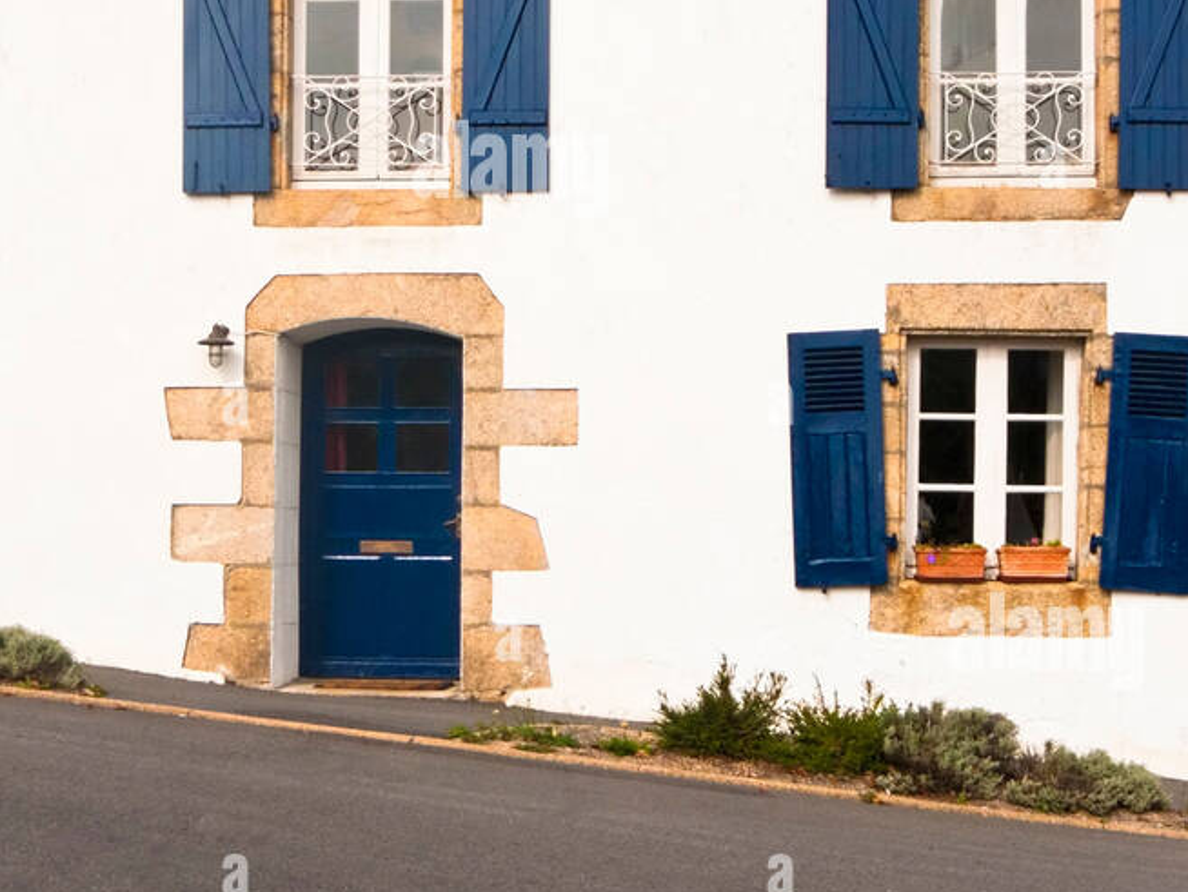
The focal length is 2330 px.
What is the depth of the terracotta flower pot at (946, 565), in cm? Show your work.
Opposite edges: (914, 563), (987, 563)
Actual size ~ 33.7 cm
Size in pixels = 987 - 914 = 73 px
Depth = focal length * actual size / size in pixels = 2330 * 33.7 / 73 = 1075.6 cm
